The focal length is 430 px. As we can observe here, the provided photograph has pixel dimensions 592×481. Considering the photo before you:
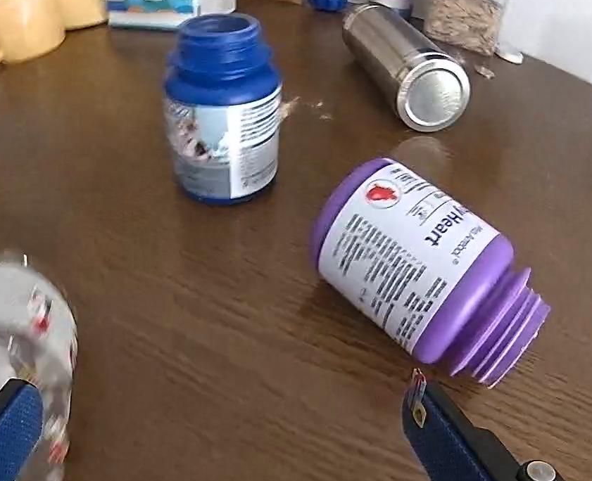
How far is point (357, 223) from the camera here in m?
0.167

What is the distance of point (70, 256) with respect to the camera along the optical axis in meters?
0.212

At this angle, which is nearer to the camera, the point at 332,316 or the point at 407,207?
the point at 407,207

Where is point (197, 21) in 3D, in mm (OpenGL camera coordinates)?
(-47, 113, -198)

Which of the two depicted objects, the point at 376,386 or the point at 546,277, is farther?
the point at 546,277

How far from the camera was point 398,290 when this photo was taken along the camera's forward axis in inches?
6.23

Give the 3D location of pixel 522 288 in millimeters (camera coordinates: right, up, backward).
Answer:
(87, -17, -147)

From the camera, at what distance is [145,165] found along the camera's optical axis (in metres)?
0.269

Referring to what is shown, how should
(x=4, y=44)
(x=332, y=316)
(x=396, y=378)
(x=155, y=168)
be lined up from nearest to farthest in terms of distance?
(x=396, y=378), (x=332, y=316), (x=155, y=168), (x=4, y=44)

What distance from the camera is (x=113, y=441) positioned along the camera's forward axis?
14.9 cm

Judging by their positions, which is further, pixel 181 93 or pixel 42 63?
pixel 42 63

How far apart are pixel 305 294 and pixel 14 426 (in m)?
0.149

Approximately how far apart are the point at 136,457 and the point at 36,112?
1.015 ft

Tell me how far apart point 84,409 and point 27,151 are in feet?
0.715

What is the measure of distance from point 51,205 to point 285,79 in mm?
227

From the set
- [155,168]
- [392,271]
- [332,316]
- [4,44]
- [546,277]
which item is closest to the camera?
[392,271]

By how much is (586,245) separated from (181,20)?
0.447 metres

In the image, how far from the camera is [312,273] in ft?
0.715

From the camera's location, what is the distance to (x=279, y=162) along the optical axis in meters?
0.280

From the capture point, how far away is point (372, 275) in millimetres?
165

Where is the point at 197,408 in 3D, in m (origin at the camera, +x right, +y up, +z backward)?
(-0.039, -0.069, -0.164)

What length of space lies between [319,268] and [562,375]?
14.1cm

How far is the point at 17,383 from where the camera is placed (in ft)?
0.273
